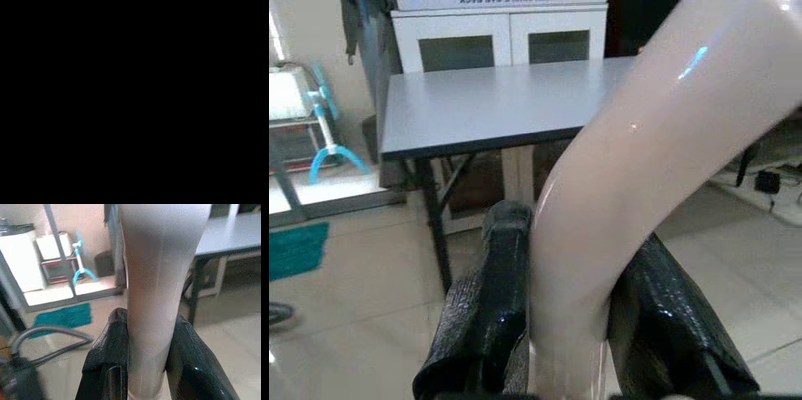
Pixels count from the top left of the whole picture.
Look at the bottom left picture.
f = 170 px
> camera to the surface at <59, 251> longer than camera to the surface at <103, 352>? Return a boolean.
True
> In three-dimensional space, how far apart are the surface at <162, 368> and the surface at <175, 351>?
1.7 cm
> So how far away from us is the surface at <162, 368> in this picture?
8.1 cm
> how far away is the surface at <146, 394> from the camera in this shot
8.7 cm
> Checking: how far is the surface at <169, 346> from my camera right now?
7.4 cm
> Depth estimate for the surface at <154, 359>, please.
7.4 cm
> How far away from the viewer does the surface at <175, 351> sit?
6.9 cm
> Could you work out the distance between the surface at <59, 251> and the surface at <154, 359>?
138.7 cm
